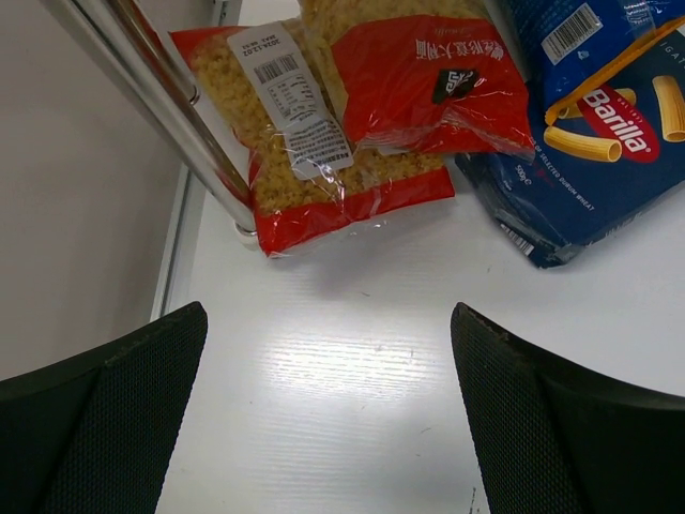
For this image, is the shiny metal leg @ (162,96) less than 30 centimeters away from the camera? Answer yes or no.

yes

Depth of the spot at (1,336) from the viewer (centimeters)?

The spot at (1,336) sits about 29.8 centimeters away.

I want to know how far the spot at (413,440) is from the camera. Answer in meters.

It's 0.347 meters away.

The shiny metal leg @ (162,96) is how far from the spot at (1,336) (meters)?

The distance is about 0.226 meters.

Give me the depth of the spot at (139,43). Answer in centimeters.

I'd estimate 18.0 centimeters.

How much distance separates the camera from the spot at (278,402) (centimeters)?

Approximately 37.1 centimeters.

